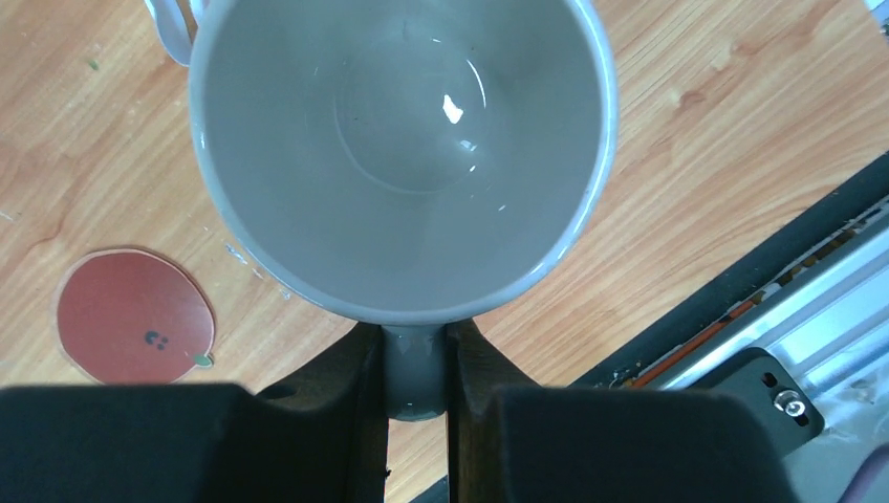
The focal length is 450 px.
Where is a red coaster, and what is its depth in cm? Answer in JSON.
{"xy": [134, 316], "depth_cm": 23.9}
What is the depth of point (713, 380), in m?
0.25
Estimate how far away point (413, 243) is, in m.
0.13
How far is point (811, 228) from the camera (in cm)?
24.0
